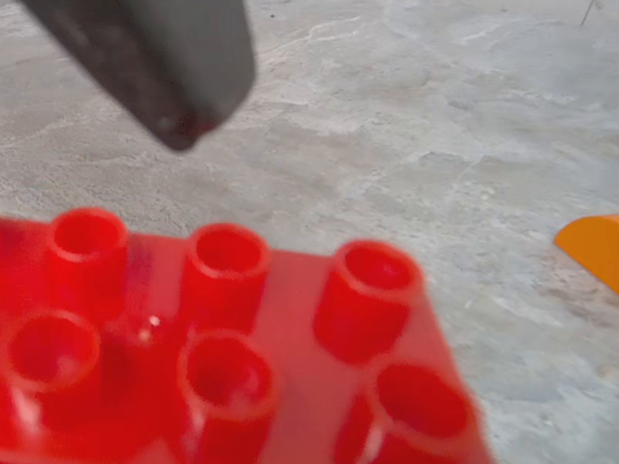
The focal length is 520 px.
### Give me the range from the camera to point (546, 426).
approximately 0.163 meters

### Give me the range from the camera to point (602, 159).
approximately 0.293 meters

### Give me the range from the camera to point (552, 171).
approximately 0.276 meters

